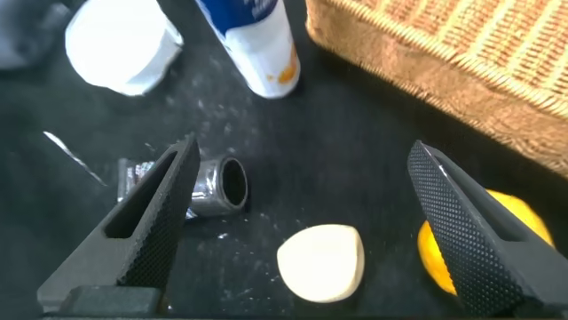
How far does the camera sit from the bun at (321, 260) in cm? About 19.7 centimetres from the camera.
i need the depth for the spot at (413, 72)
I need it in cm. Approximately 21.7 centimetres.
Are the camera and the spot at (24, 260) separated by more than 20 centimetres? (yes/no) yes
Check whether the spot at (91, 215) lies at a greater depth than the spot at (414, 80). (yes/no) yes
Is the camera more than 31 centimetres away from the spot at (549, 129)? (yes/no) no
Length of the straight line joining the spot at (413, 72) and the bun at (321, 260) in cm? Around 15.5 centimetres.
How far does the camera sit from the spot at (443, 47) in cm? It's 17.6 centimetres away.
